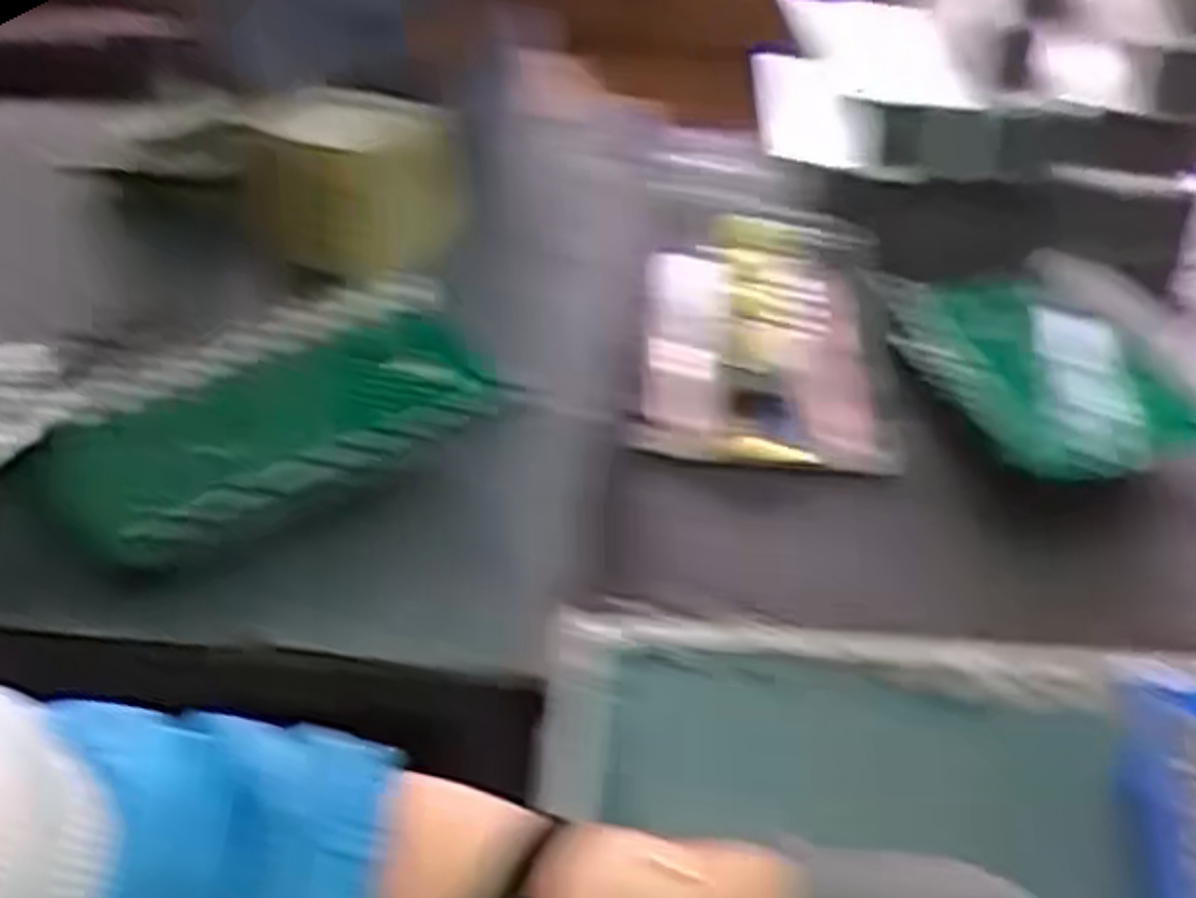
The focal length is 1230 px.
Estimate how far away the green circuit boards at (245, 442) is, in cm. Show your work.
Edge pixels: (56, 517), (490, 373)
Real span ≈ 26.7 cm
Apparent span = √((490 − 56)² + (517 − 373)²) = 457 px
Depth = focal length × real span ÷ apparent span = 1230 × 26.7 ÷ 457 = 71.9 cm
